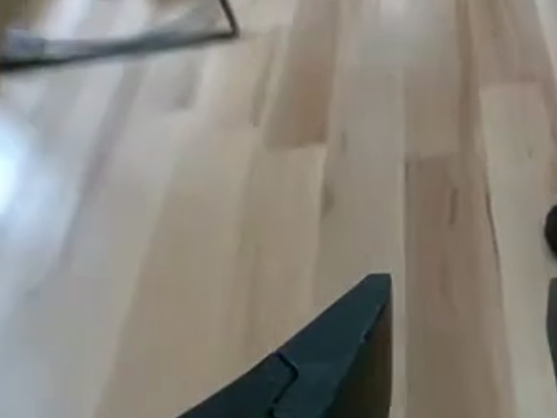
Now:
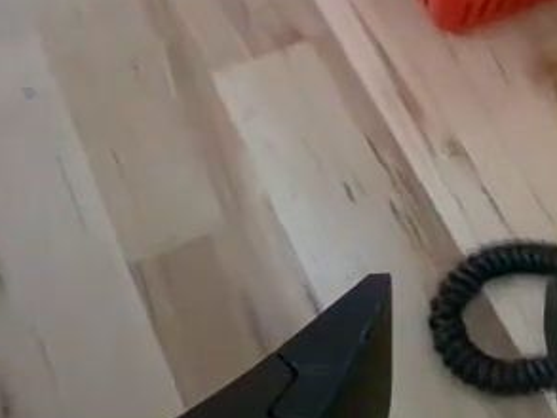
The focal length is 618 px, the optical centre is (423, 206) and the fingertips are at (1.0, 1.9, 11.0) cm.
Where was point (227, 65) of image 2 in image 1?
[488, 85]
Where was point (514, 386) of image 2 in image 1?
out of view
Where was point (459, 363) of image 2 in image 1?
out of view
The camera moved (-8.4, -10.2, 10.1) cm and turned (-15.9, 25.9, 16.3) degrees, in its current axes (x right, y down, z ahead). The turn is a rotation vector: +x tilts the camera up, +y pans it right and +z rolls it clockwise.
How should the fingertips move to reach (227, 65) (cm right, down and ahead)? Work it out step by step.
In image 1: (488, 85)
Lens distortion: small
Without the rotation = (488, 85) rotated by (15.9, -25.9, -16.3) degrees = (119, -98)
Shift in y = -98 − 65 = -163 px
Pixels from centre = -98 − 206 = -304 px
Depth = (focal length × move down − pixels from centre × move ahead) / shift = (618 × (-10.2) − (-304) × 10.1) / (-163) = (-6303.6 − (-3070.4)) / (-163) = -3233.2 / (-163) = 19.8 cm
Right of the camera = (x − centre x) × depth / focal length = (227 − 423) × 19.8 / 618 = -6.3 cm
Down from the camera = (y − centre y) × depth / focal length = (65 − 206) × 19.8 / 618 = -4.5 cm
From the fingertips = (right, down, depth) − fingertips = (-6.3, -4.5, 19.8) − (1.0, 1.9, 11.0) = (-7.3, -6.4, 8.8) cm
Between the fingers? no
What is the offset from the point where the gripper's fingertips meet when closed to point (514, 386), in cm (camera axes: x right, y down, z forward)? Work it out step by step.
In image 1: out of view, so can't triangulate
Estimated depth ≈ 17.0 cm
Right of the camera = (x − centre x) × depth / focal length = (514 − 423) × 17.0 / 618 = 2.5 cm
Down from the camera = (y − centre y) × depth / focal length = (386 − 206) × 17.0 / 618 = 5.0 cm
From the fingertips = (right, down, depth) − fingertips = (2.5, 5.0, 17.0) − (1.0, 1.9, 11.0) = (1.5, 3.1, 6.0) cm
Between the fingers? no
